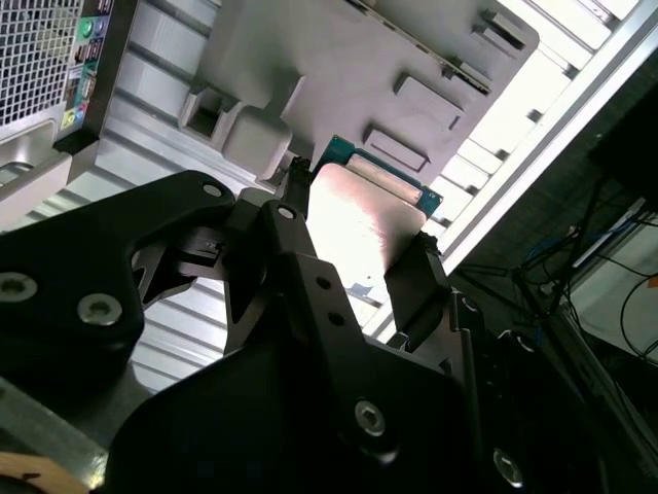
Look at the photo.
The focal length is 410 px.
The surface at x=78, y=103 is further than the surface at x=249, y=355 by how much (cm)? No need to be exact. 24
Estimate depth: the surface at x=322, y=288. Measure in cm. No need to be exact. 8
What's the 3D distance the surface at x=502, y=322 to the surface at x=202, y=31 (cm)? No need to be exact. 149
How far away does the surface at x=579, y=148 sit from the point where this was shot (cm)? No need to be exact. 119
Could you figure out which of the surface at x=202, y=31 and the surface at x=174, y=201 is farther away? surface at x=202, y=31
What is the distance between the camera and the surface at x=502, y=322 (cm)? No need to be exact. 151
